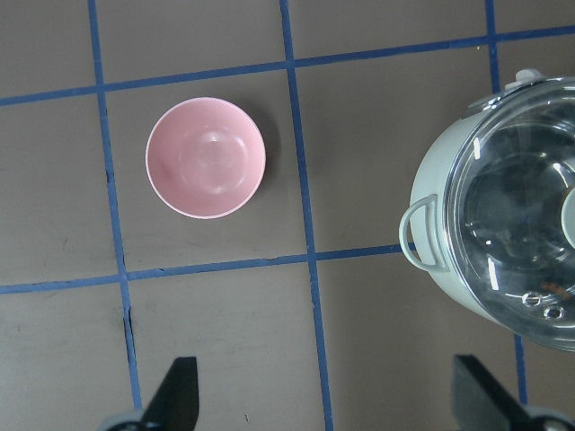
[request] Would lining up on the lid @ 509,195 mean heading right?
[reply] Yes.
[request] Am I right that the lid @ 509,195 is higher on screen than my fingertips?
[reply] Yes.
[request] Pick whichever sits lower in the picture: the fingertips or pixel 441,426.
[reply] Pixel 441,426.
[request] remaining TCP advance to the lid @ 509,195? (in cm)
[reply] About 29.6cm.
